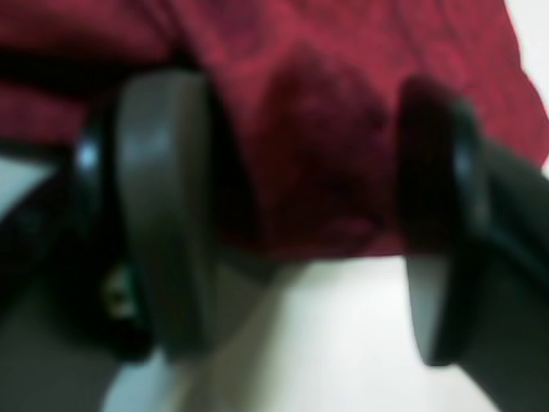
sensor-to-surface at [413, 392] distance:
12.9 cm.
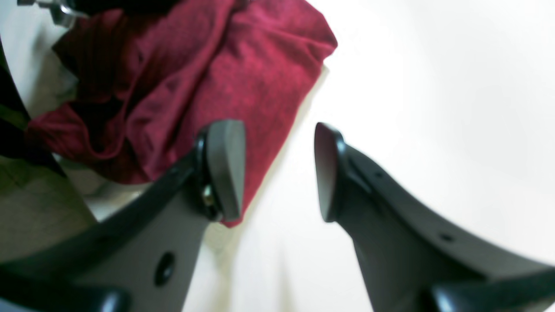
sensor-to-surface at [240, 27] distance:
19.3 cm.
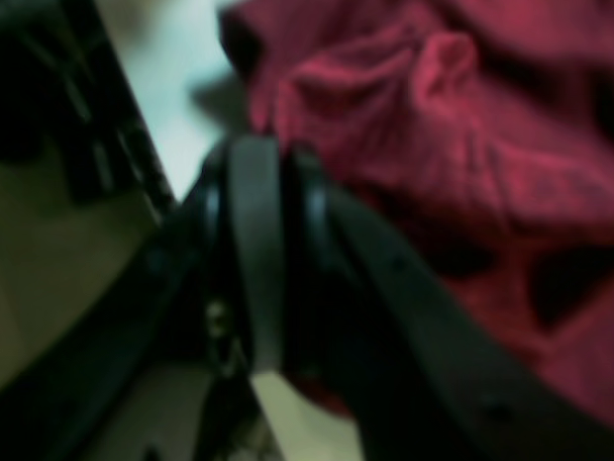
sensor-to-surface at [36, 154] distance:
108.4 cm.
